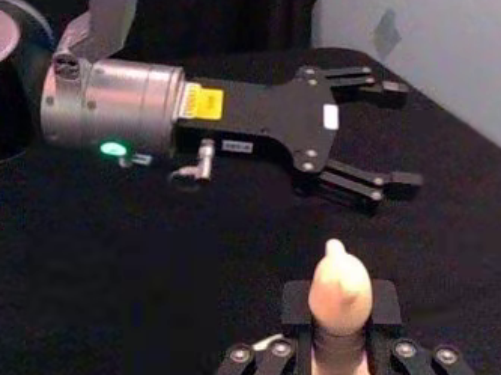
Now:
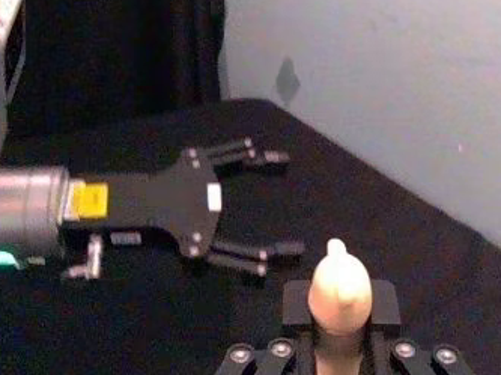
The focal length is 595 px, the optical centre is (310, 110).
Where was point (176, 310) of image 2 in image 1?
[267, 236]
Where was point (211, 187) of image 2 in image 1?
[328, 107]
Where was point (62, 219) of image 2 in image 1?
[177, 116]
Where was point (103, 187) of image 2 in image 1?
[218, 92]
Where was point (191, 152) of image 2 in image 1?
[309, 71]
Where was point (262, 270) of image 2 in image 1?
[377, 195]
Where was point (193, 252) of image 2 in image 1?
[307, 166]
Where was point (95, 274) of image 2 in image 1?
[205, 176]
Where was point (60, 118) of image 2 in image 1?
[153, 48]
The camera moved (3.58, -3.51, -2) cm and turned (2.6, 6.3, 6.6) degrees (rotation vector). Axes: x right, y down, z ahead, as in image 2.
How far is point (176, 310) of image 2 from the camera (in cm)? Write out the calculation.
In image 1: (267, 236)
Lens distortion: small
Without the rotation = (267, 236) rotated by (-2.6, -6.3, -6.6) degrees = (217, 274)
Parallax in x = 217 - 176 = 41 px
Pixels from centre = 217 - 310 = -93 px
Depth = (focal length * move right - pixels from centre * move ahead) / parallax = (595 * 3.58 - (-93) * (-2)) / 41 = (2130.1 - 186) / 41 = 1944.1 / 41 = 47.4 cm
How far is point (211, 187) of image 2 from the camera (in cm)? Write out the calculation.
In image 1: (328, 107)
Lens distortion: small
Without the rotation = (328, 107) rotated by (-2.6, -6.3, -6.6) degrees = (264, 136)
Parallax in x = 264 - 211 = 53 px
Pixels from centre = 264 - 310 = -46 px
Depth = (focal length * move right - pixels from centre * move ahead) / parallax = (595 * 3.58 - (-46) * (-2)) / 53 = (2130.1 - 92) / 53 = 2038.1 / 53 = 38.5 cm
